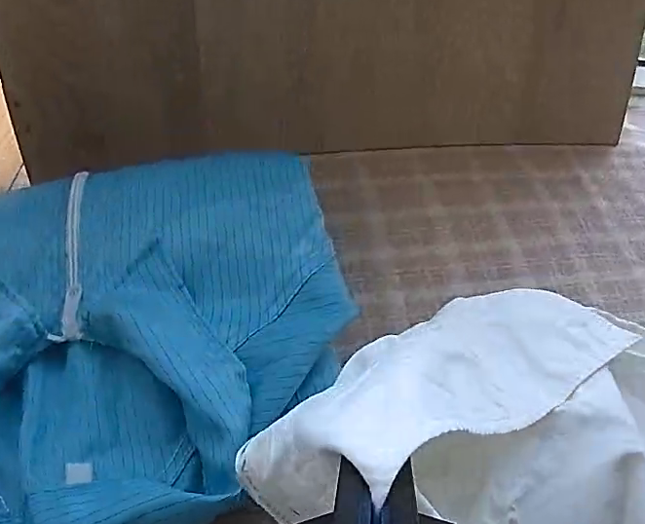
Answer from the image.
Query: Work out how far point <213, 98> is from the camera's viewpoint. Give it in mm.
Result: 444
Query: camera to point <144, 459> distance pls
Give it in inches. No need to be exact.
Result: 10
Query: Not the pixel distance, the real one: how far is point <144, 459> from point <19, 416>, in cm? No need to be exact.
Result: 8
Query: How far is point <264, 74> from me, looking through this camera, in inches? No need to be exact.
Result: 17
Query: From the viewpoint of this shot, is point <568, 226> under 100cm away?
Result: yes
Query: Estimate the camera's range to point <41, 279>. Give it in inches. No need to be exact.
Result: 12
